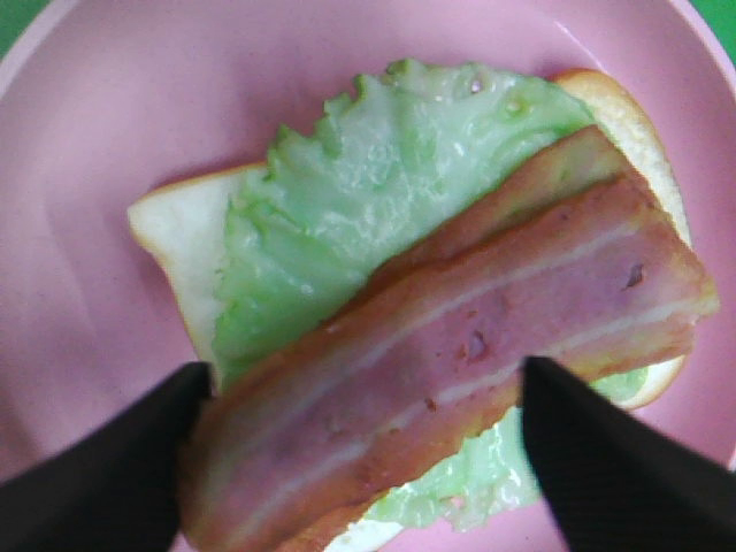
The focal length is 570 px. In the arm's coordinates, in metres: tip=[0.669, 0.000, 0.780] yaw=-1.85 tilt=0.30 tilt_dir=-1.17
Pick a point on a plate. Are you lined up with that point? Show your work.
Plate: pixel (129, 98)
Going straight down, the gripper lands at: (359, 389)
Error right in the picture ≈ -0.048 m
Error up in the picture ≈ 0.063 m
Picture right, in the arm's axes = (cos(yaw), sin(yaw)) = (cos(-1.85), sin(-1.85)) = (-0.276, -0.961)
Picture up, in the arm's axes = (-sin(yaw), cos(yaw)) = (0.961, -0.276)
Move = error right * picture right + error up * picture up = -0.048 * (-0.276, -0.961) + 0.063 * (0.961, -0.276) = (0.074, 0.029) m
New position = tip + move = (0.669, 0.000) + (0.074, 0.029) = (0.743, 0.029) m
Distance to move = sqrt(0.074^2 + 0.029^2) = 0.079 m
Lined up (within 0.02 m)? 0.079 >= 0.02, so no
